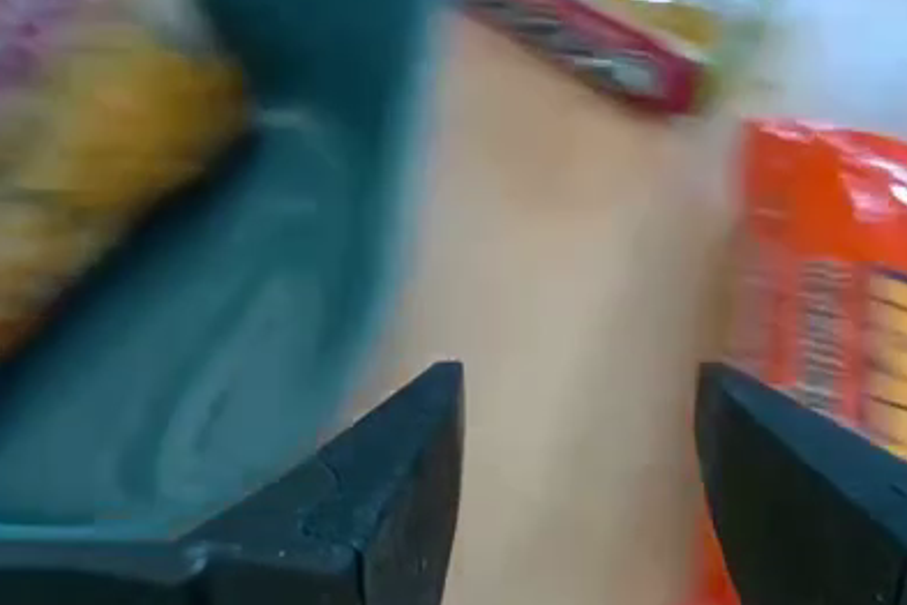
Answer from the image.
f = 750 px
Check the distance from my fingertips to the blue-grey tray at (204, 391).
Estimated at 102 mm.
